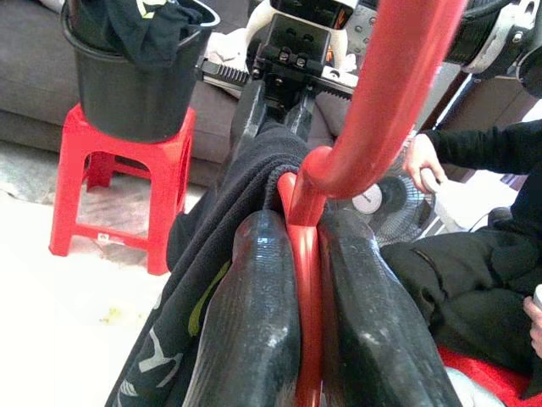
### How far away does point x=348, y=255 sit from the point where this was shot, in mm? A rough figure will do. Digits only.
66

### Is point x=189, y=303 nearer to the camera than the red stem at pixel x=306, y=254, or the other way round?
red stem at pixel x=306, y=254

